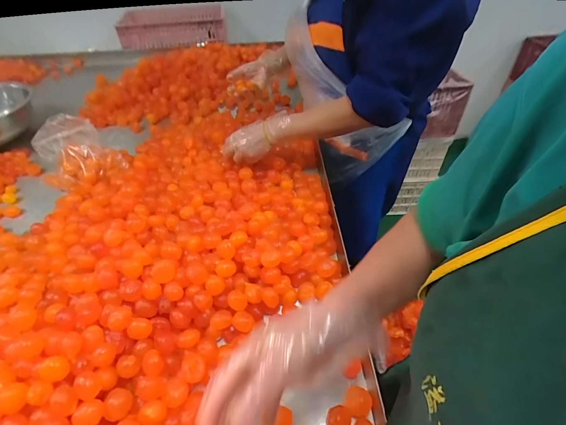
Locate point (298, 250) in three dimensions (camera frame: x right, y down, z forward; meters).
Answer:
(0.026, 0.066, 0.550)

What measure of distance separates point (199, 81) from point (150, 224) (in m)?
0.617

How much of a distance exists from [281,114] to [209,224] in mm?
276

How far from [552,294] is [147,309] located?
475mm

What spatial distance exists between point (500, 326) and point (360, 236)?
2.522ft

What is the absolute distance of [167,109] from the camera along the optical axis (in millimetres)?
937

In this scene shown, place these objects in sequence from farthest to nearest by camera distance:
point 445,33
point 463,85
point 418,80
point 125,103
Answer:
1. point 463,85
2. point 125,103
3. point 418,80
4. point 445,33

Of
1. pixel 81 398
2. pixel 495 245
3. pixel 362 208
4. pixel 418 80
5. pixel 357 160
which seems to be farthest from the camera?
pixel 362 208

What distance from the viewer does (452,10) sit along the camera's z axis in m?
0.491

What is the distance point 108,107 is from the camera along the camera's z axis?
960 mm

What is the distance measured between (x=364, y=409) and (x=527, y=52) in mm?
2059

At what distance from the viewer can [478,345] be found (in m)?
0.200

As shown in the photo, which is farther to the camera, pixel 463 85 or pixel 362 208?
pixel 463 85

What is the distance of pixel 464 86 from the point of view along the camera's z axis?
1.284 m

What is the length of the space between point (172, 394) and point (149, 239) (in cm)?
27.9

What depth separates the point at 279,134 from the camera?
67.3 cm

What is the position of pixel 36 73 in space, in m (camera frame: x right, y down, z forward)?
(-0.867, -0.490, 1.119)

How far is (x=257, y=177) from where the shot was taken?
71.8 cm

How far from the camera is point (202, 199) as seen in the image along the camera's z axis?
0.652m

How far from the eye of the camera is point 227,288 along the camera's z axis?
1.627 feet

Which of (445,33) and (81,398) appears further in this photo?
(445,33)

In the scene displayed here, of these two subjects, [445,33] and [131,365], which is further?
[445,33]

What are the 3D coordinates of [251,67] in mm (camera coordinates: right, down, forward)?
(-84, -385, 844)
